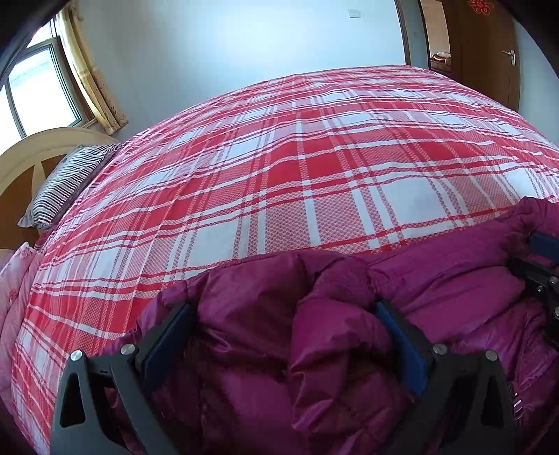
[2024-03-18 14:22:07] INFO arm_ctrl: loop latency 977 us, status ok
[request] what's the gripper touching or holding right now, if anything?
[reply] a purple puffy fabric item
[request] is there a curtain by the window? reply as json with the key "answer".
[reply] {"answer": "yes"}
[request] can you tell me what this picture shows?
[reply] a robot's dark grippers are at a puffy purple garment on a bed with a red and white plaid cover, with a pillow, a curtained window and a wooden door further back.
[request] In the actual world, the point at (308,175) is how far from the magenta puffer jacket seen at (349,333)? I need it in cm. Digits only.
[reply] 13.7
[request] camera to the point at (414,109) longer than camera to the point at (369,84)?
[reply] No.
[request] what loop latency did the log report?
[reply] 977 us
[request] Which sits in front relative to the camera, the magenta puffer jacket seen at (349,333) or the point at (380,90)?
[reply] magenta puffer jacket seen at (349,333)
